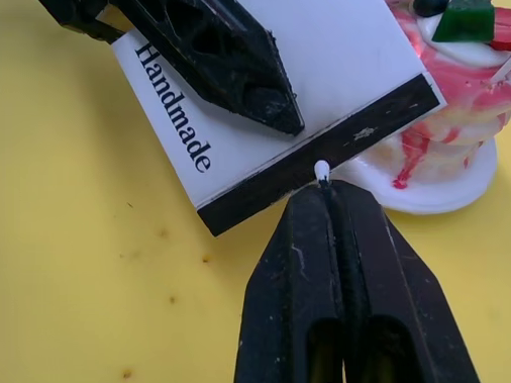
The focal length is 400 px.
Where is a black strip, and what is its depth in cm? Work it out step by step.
Location: (412, 99)
Edge pixels: (206, 225), (431, 88)
Size in the image = √((431 - 206)² + (225 - 88)²) = 263 px
Actual size ≈ 8.5 cm
Depth = focal length × actual size / size in the image = 400 × 8.5 / 263 = 12.9 cm
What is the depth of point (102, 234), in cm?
16.7
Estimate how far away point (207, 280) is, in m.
0.164
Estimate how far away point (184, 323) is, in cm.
15.3
